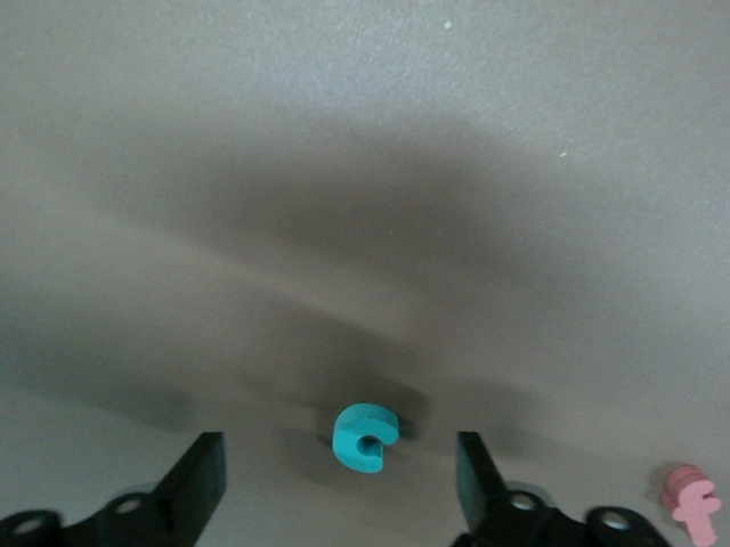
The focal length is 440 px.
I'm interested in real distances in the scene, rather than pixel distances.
Can you measure point [65, 163] to point [169, 40]? A rough figure will do.
5 cm.
Quick one: depth of point [169, 40]? A rough figure will do.
12 cm.
Camera-wise, point [222, 291] or point [184, 62], which is closer?
Point [184, 62].
the depth at point [155, 83]? A rough figure will do.
13 cm.
Checking: how far is point [196, 62] from my camera right now? A rough figure will do.
12 cm.
